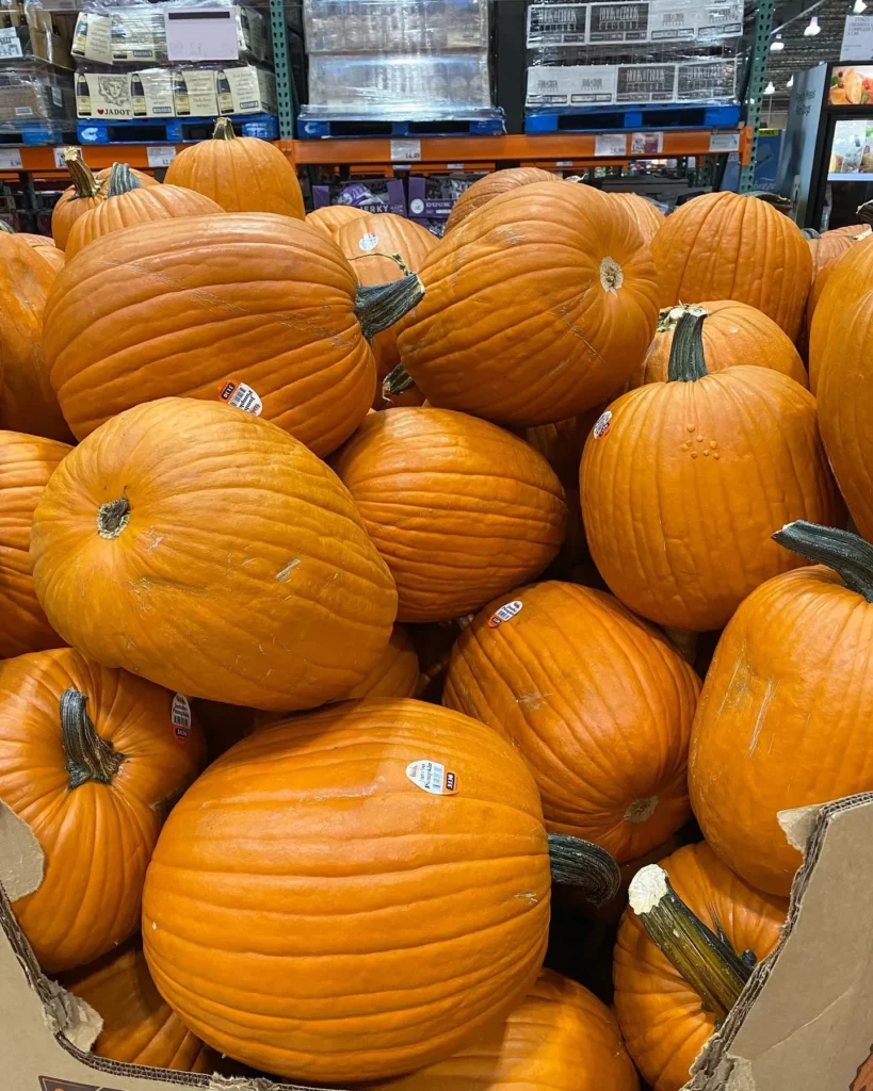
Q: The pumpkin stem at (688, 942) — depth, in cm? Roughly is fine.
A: 91
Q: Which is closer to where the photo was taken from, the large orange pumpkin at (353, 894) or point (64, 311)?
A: large orange pumpkin at (353, 894)
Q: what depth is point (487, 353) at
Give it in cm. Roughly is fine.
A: 121
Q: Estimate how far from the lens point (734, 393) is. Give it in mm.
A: 1111
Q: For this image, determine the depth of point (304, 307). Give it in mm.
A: 1074
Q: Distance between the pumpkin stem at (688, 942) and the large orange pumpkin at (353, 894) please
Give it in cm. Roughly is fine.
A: 28
